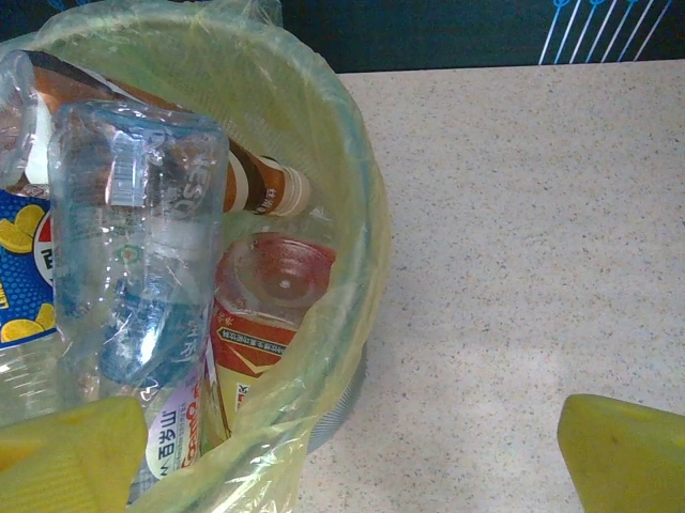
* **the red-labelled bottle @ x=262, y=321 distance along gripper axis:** 3.6 inches.
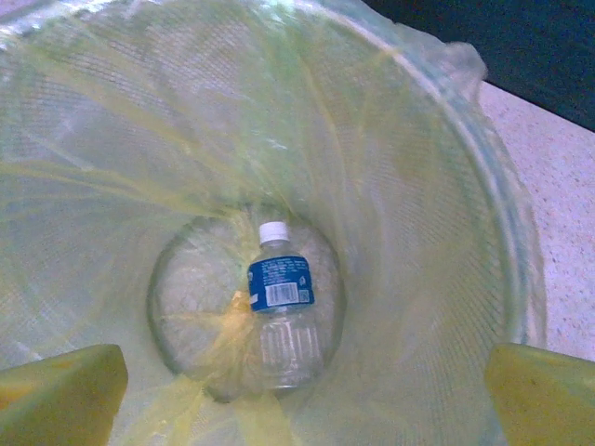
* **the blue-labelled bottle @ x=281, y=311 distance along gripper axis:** 8.0 inches.
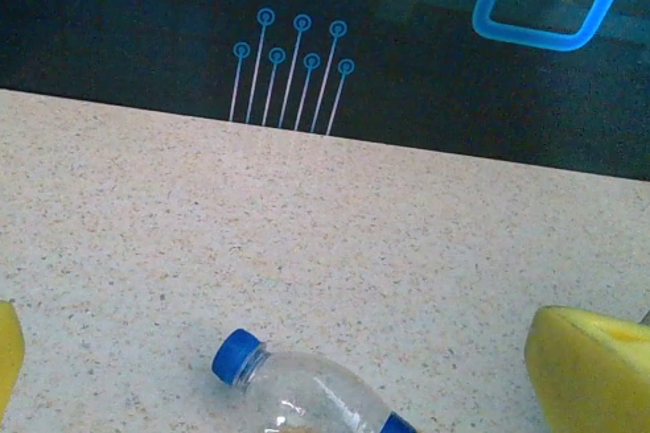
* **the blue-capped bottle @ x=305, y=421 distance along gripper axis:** 4.1 inches.
